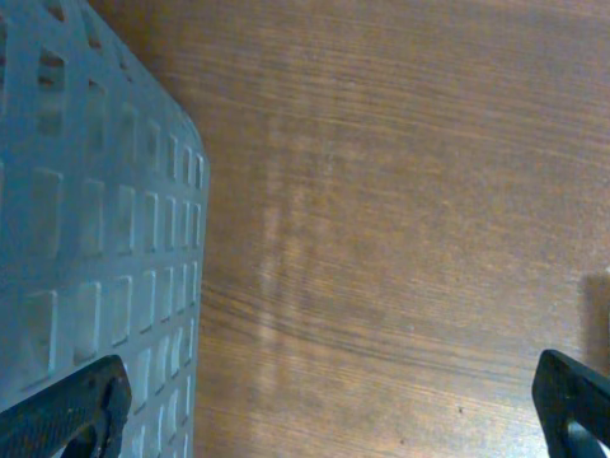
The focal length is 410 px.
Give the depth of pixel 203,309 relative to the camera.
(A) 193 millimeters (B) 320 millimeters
B
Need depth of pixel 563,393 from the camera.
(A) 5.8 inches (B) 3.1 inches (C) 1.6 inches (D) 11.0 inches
B
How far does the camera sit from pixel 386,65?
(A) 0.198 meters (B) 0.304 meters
B
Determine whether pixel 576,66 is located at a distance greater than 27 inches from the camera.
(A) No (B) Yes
A
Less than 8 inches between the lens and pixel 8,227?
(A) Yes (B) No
A
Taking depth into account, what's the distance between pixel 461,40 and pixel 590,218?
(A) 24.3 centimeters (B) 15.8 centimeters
B
